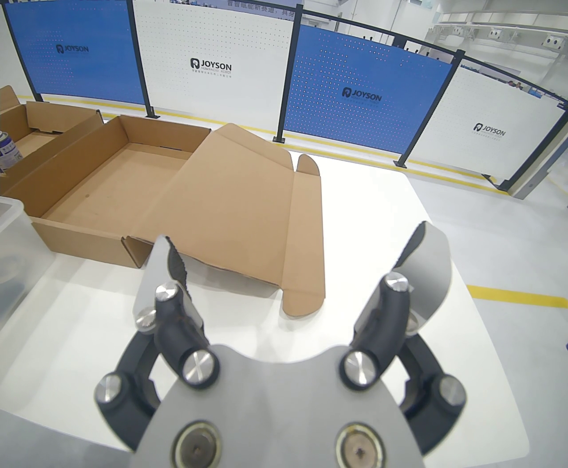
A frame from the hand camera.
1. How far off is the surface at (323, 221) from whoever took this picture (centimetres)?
41.6cm.
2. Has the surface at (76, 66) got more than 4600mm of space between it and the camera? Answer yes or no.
No.
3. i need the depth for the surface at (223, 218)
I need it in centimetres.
32.2cm.
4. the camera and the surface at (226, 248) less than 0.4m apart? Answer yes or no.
Yes.
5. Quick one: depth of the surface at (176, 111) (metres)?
2.359m.
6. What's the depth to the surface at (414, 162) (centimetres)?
255.8cm.
